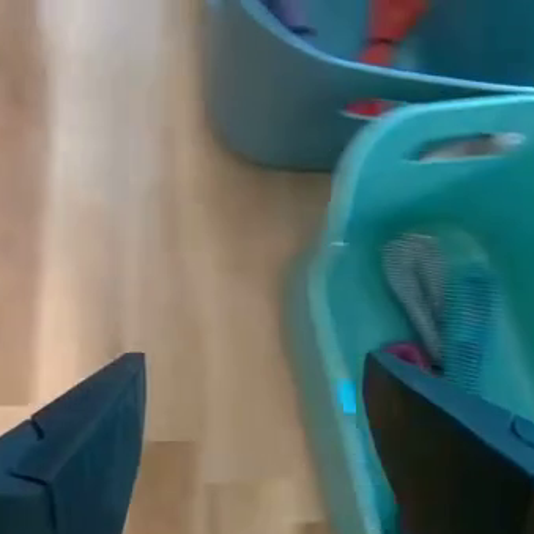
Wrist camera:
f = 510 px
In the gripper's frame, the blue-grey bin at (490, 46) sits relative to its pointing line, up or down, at 3.3 inches up.
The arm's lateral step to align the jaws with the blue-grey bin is 6.2 inches to the right.
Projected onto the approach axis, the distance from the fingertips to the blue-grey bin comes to 9.6 inches.
